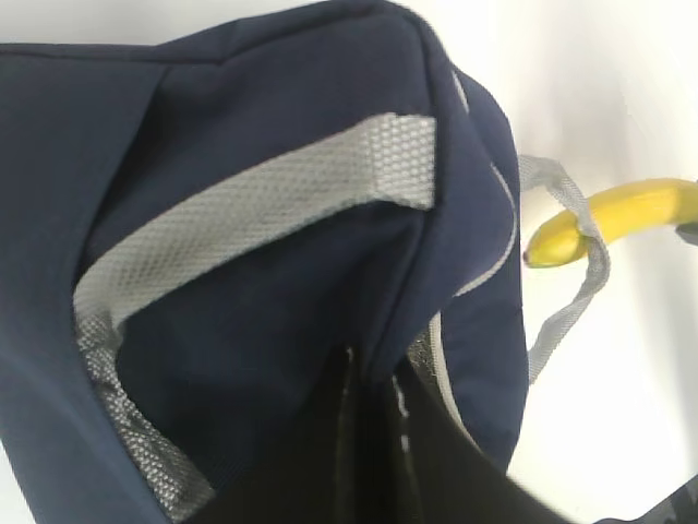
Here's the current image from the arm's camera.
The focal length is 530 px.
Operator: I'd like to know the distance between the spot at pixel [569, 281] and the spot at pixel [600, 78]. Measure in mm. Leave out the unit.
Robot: 160
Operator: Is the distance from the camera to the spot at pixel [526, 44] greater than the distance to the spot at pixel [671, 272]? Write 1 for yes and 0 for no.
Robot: 0
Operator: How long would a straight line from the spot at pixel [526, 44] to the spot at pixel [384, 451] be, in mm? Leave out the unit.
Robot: 372
